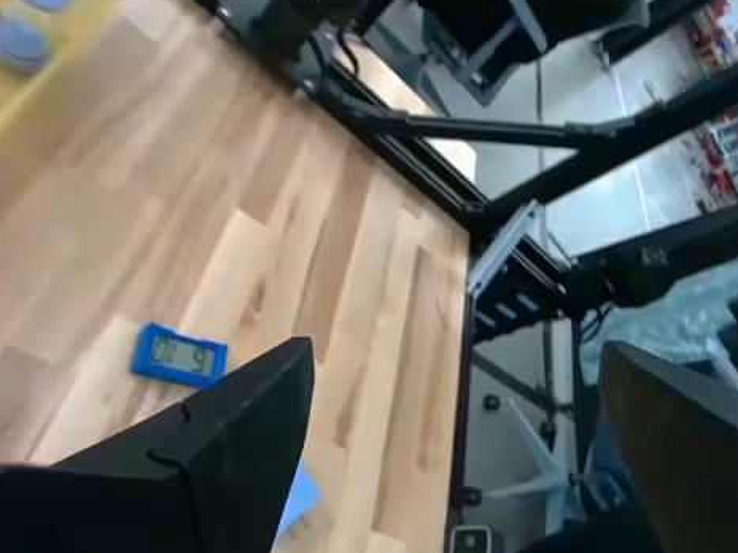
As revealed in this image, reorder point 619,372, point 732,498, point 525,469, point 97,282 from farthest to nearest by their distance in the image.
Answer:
point 525,469, point 97,282, point 619,372, point 732,498

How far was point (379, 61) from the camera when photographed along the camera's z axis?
29.60 inches

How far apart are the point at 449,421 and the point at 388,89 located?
46.7 centimetres

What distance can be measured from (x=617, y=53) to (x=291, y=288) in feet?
15.848

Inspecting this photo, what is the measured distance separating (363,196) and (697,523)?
22.09 inches

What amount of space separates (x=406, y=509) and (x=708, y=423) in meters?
0.458

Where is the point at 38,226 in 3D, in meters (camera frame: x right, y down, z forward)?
(-0.225, -0.034, 0.368)

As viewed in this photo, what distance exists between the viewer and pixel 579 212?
3159 millimetres

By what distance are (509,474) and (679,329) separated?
3.315 ft

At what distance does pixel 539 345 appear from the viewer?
2.405 metres

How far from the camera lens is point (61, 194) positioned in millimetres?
387

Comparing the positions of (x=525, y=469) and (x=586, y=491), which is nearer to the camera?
(x=586, y=491)

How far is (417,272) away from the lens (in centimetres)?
62.9

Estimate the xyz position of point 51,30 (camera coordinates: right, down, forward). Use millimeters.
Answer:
(-227, -177, 388)

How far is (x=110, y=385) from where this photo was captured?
1.178ft

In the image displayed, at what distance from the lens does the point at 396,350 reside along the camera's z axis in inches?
21.80

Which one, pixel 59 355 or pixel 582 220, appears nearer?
pixel 59 355

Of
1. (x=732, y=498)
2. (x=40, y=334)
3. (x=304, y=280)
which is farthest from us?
(x=304, y=280)

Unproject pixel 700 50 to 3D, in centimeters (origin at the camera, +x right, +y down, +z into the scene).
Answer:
(256.1, -175.5, 377.5)

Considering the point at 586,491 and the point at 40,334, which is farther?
the point at 586,491

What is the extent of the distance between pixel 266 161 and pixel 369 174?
14.9 cm

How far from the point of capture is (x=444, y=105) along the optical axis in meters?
2.237

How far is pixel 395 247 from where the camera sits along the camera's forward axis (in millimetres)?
619
